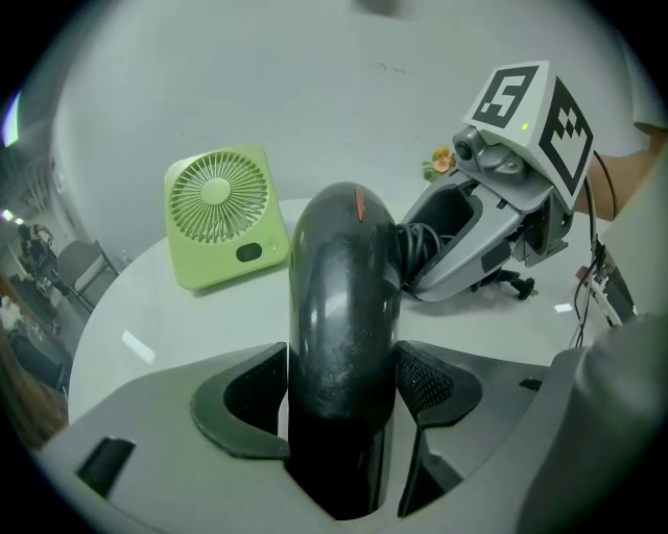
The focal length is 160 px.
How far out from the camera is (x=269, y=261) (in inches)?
6.55

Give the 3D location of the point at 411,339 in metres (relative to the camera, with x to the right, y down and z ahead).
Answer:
(0.065, 0.063, 0.122)

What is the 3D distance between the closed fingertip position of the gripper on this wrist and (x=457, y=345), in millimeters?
105

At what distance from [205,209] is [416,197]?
0.448m

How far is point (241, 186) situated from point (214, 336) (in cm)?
16.2

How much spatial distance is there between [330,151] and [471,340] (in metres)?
0.429

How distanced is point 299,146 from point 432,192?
335 mm

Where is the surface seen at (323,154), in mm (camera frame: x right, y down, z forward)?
(-31, -270, 331)

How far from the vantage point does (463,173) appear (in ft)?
0.370

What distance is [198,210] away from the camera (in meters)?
0.137

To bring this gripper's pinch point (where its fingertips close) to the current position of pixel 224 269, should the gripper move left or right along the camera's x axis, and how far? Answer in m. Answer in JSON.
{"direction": "left", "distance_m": 0.125}

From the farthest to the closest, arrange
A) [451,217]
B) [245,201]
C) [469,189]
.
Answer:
[245,201] → [451,217] → [469,189]

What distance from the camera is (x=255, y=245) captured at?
16.0 cm

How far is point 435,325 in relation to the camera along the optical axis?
13.1cm

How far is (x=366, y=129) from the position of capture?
28.6 centimetres

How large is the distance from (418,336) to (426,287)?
0.050 metres

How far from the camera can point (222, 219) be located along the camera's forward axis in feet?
0.481

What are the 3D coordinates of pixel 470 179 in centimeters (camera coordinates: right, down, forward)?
(11.8, -7.7, 10.4)

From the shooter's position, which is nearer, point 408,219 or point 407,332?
point 407,332

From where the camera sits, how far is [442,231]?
0.142m

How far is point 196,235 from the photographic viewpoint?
13.6 centimetres

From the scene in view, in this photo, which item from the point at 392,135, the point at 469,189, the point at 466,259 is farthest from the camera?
the point at 392,135

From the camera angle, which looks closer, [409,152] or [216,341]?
[216,341]

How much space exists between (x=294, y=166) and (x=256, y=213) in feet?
0.893

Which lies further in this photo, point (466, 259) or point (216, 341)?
point (216, 341)

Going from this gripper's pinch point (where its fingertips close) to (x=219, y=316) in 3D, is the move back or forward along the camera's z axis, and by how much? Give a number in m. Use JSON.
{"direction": "forward", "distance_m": 0.021}

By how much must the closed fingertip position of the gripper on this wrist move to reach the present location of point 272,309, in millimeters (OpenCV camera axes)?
(-69, -13, 33)
